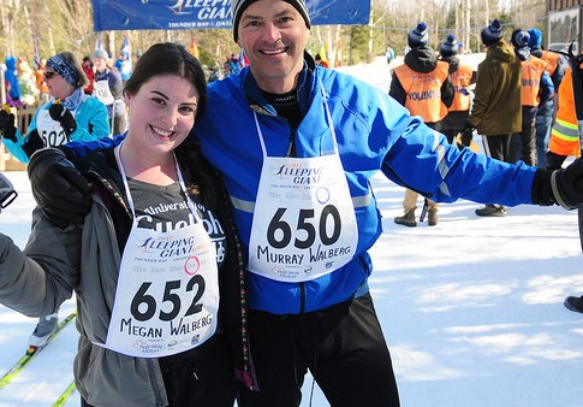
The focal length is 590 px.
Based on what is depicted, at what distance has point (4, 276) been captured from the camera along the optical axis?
1.51 metres

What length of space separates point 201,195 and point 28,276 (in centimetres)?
57

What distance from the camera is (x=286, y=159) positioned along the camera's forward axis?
1.90 metres

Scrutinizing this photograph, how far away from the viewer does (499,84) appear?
6800 mm

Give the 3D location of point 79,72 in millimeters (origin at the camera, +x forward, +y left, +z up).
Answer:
(4243, 1539, 949)

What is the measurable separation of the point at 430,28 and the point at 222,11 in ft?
202

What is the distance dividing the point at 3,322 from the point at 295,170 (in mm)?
3374

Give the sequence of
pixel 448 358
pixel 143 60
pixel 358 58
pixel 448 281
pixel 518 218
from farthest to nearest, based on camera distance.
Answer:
pixel 358 58
pixel 518 218
pixel 448 281
pixel 448 358
pixel 143 60

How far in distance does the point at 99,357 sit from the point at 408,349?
2490 mm

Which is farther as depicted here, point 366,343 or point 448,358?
point 448,358

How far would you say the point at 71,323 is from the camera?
4299 mm

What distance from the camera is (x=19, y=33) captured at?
138 ft

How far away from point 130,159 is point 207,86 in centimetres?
39

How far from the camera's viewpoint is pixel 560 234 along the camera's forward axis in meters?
6.24

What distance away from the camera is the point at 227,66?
23782 millimetres

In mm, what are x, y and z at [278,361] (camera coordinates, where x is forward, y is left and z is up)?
(2016, 45, -534)

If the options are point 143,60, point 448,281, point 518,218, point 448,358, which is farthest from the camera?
point 518,218

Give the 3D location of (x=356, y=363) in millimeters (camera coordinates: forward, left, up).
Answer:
(2028, -219, -539)

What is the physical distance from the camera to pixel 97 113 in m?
4.36

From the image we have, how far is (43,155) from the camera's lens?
1.69m

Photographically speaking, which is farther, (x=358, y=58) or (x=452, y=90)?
(x=358, y=58)

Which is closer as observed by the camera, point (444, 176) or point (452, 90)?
point (444, 176)

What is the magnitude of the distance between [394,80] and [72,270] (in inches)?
222
